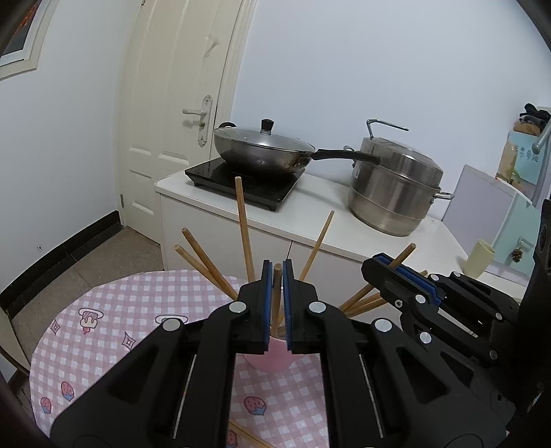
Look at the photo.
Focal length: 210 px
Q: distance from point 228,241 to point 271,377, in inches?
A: 13.3 inches
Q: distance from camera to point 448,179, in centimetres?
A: 70.5 centimetres
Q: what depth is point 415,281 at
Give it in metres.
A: 0.110 metres
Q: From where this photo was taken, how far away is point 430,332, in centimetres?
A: 7.3 centimetres
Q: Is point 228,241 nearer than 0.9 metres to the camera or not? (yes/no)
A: yes
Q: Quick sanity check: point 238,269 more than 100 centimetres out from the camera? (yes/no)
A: no
